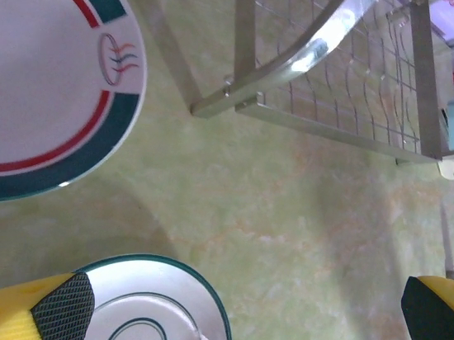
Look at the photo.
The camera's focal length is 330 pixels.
<question>Imagine wiping the image blank with a sideways stroke beginning at the left border. Does the banded plate at pixel (x=45, y=87) vanish ahead of the centre point?</question>
<answer>yes</answer>
<question>To tow the banded plate at pixel (x=45, y=87) toward the nearer side edge of the picture, do you pull it left?</question>
<answer>yes</answer>
